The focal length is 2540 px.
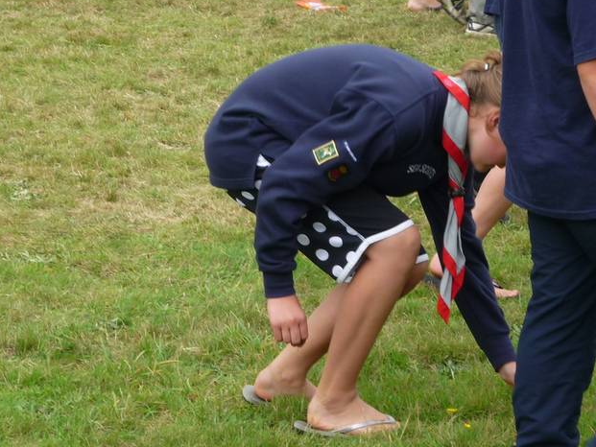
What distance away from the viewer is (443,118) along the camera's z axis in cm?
622

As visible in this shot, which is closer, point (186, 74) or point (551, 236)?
point (551, 236)

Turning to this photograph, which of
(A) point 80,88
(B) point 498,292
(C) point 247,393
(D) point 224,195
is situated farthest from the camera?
(A) point 80,88

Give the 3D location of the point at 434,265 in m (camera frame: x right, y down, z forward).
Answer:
(0.46, 0.14, 8.62)

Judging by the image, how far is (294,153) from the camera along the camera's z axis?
20.2 ft

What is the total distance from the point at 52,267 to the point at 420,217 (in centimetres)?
189

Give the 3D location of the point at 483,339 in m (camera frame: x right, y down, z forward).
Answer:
(0.52, 0.33, 7.16)

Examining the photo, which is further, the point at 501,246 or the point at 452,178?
the point at 501,246

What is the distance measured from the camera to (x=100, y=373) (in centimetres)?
749

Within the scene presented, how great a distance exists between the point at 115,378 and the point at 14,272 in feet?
5.12

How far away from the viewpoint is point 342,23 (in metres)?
15.6

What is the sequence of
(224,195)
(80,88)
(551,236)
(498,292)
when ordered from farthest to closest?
(80,88)
(224,195)
(498,292)
(551,236)

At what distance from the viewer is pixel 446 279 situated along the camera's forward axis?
668 centimetres

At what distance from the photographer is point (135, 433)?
22.5 feet

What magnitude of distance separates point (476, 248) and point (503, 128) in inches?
42.3

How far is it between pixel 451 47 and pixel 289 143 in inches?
326

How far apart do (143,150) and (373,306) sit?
4974 millimetres

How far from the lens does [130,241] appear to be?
9602 millimetres

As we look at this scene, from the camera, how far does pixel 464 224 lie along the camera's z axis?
6824 mm

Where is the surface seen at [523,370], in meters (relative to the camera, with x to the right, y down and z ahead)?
(0.55, 0.36, 6.15)

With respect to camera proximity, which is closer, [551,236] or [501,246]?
[551,236]

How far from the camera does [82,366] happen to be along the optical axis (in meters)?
7.66

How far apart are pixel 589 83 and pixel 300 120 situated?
1.20 m
